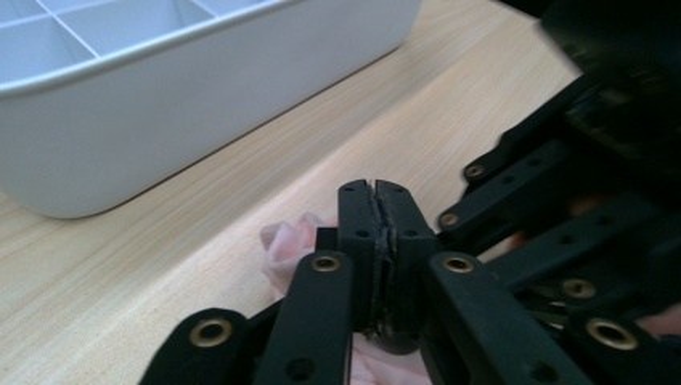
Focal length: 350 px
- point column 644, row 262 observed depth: 83 millimetres
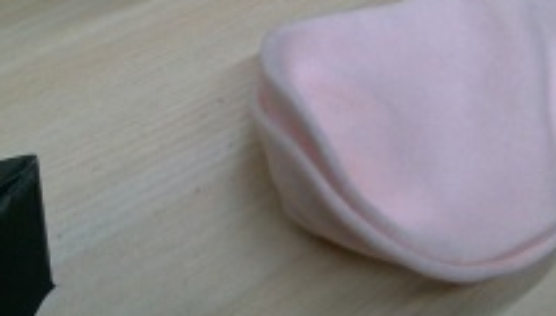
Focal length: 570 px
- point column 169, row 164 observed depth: 146 millimetres
